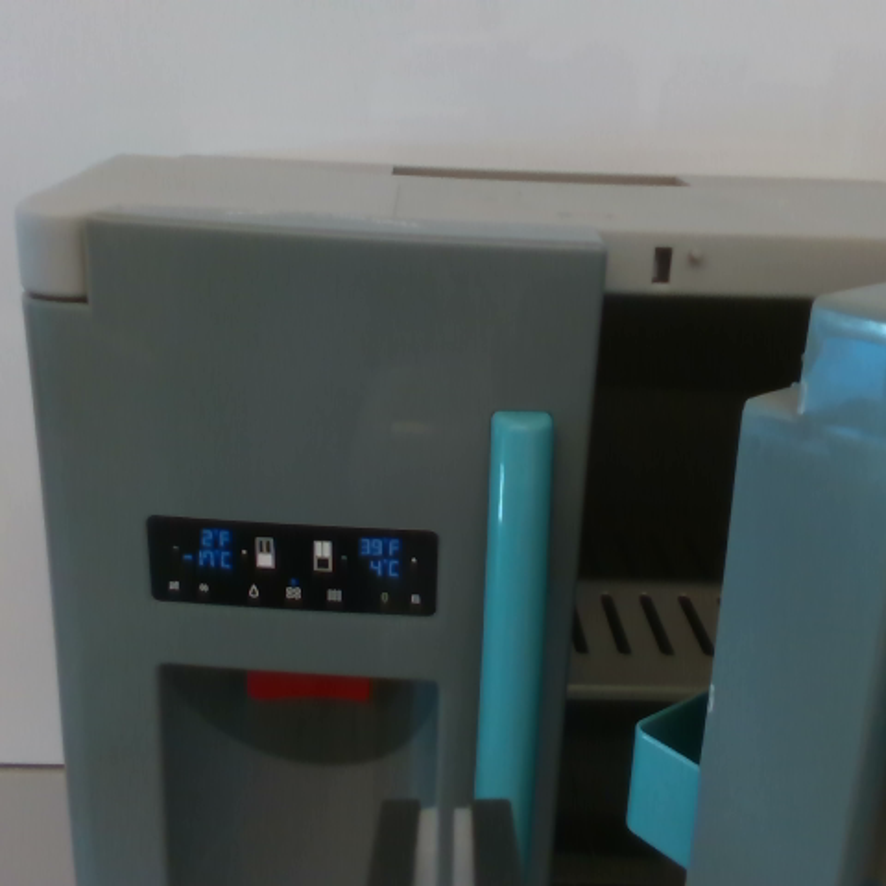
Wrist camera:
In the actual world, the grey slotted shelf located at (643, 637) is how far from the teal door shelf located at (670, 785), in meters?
Close to 0.141 meters.

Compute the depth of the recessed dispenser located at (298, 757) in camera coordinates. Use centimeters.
Roughly 39.6 centimeters.

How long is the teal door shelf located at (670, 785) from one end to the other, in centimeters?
I'd guess 4.3 centimeters.

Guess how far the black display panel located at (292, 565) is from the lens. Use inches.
I'd estimate 13.2 inches.

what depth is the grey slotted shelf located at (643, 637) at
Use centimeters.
I'd say 45.9 centimeters.

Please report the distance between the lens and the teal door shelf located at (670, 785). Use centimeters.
Estimated at 32.1 centimeters.

